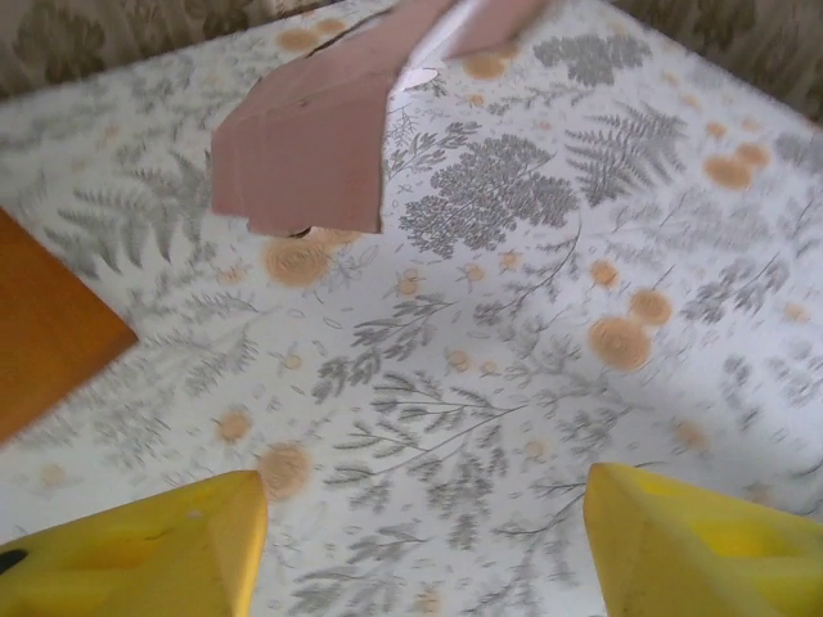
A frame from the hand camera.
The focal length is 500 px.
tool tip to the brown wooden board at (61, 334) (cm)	27.3
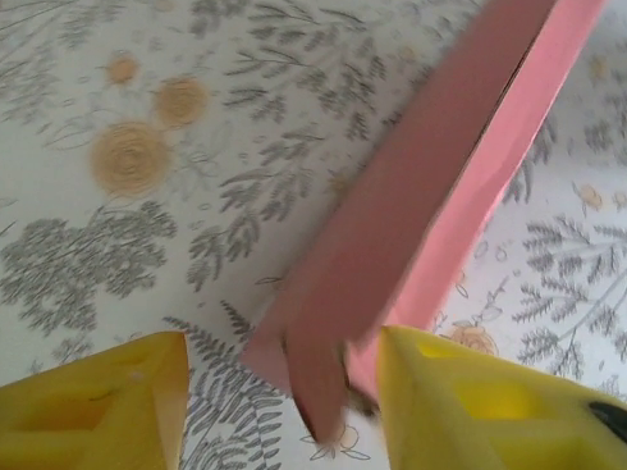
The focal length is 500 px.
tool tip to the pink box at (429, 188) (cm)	9.4
